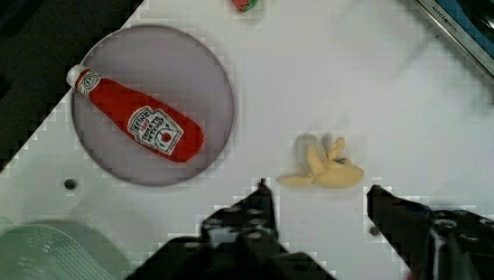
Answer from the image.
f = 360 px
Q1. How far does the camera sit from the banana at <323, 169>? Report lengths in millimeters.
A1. 561 millimeters

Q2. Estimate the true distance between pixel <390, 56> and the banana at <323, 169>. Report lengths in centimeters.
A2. 21.5 centimeters

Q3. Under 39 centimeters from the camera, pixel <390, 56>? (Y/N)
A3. N

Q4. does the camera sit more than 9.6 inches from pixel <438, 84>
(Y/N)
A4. Y

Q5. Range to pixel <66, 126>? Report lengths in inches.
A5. 22.2 inches

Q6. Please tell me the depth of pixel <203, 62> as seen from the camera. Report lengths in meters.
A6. 0.575 meters

